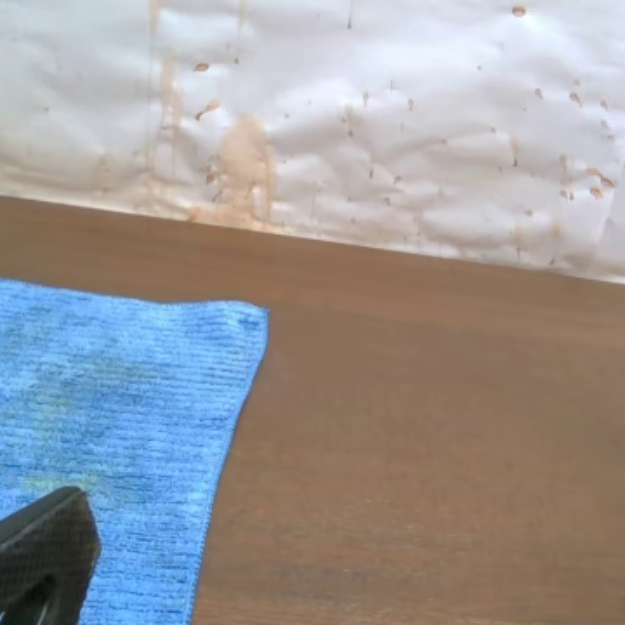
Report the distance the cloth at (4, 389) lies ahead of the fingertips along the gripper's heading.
201mm

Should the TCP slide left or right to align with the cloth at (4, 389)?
Left

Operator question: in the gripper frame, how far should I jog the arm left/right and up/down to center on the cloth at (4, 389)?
227mm to the left and 120mm down

